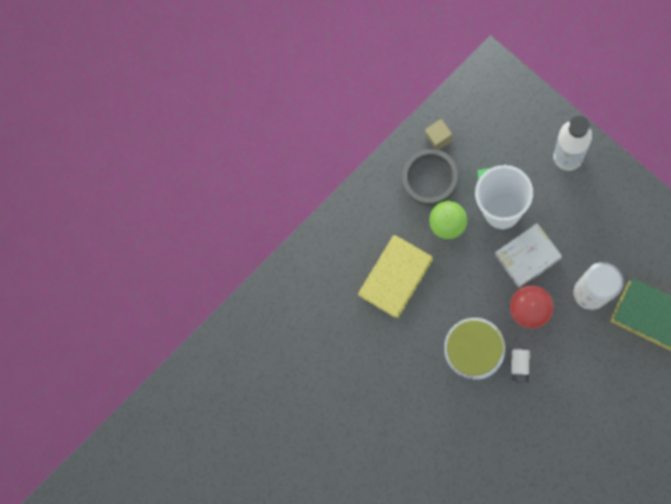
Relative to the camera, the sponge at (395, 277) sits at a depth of 43.7 inches.
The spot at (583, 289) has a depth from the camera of 37.8 inches.
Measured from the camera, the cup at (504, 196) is 43.9 inches away.
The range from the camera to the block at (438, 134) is 44.5 inches.
